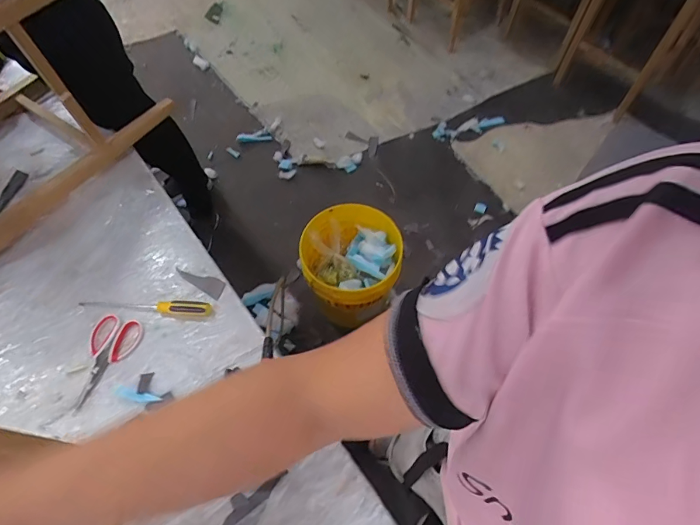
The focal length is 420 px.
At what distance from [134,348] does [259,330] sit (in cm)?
25.8

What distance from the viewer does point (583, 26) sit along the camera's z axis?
202.2 centimetres

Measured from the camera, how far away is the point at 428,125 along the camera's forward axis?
80.39 inches

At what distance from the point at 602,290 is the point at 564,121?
2.262m

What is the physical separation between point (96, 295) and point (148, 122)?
52.6 centimetres

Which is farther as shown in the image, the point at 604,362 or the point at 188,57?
the point at 188,57

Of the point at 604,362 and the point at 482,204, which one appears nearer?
the point at 604,362

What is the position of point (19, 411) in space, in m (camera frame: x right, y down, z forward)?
(-0.629, 0.284, 0.800)

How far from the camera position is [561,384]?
7.39 inches

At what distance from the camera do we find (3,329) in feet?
2.875

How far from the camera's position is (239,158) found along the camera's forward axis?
1.891m

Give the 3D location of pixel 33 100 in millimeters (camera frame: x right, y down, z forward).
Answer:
(-903, -463, 1197)

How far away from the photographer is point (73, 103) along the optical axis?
0.963 meters

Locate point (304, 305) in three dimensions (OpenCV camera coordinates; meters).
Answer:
(-0.165, 0.156, 1.523)

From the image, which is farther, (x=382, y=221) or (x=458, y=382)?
(x=382, y=221)

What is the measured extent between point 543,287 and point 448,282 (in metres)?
0.061

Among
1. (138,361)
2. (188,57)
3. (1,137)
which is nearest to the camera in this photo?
(138,361)

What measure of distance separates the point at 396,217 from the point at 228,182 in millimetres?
756

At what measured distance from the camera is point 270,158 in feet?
6.169

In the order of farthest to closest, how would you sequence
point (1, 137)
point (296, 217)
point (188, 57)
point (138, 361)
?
1. point (188, 57)
2. point (296, 217)
3. point (1, 137)
4. point (138, 361)

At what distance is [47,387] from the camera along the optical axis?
0.827 m

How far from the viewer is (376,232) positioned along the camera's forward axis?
139.0 cm

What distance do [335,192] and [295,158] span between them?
0.797 feet
